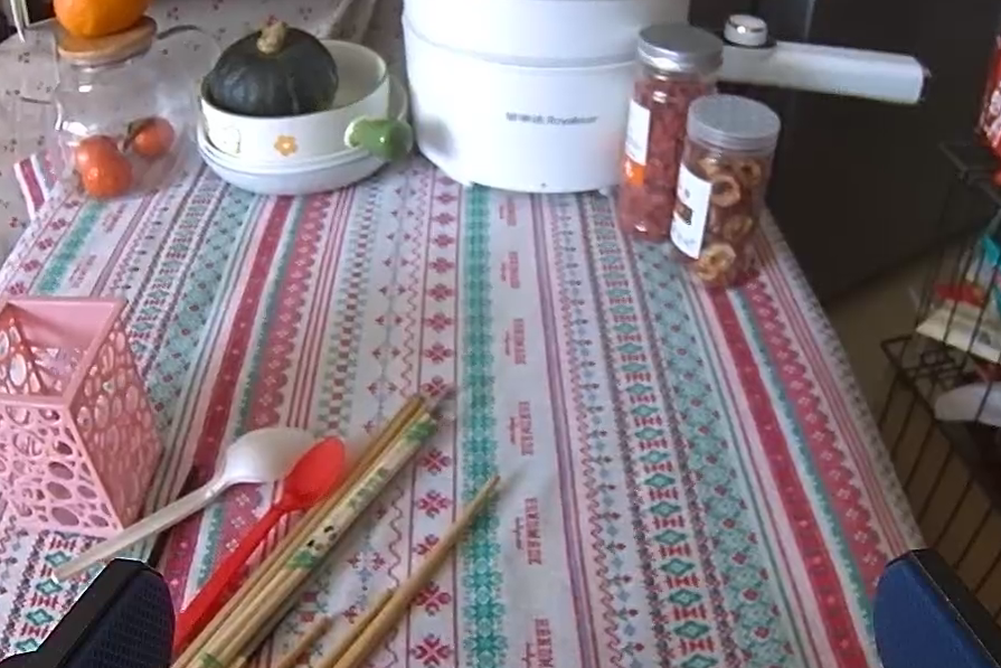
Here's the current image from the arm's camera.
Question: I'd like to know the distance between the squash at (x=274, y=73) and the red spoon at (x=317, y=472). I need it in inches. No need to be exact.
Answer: 13 in

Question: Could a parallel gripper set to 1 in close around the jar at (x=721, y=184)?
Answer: No

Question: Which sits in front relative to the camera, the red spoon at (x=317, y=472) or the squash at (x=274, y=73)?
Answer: The red spoon

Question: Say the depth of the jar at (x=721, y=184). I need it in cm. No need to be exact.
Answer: 51 cm

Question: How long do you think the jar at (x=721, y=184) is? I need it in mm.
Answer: 129 mm

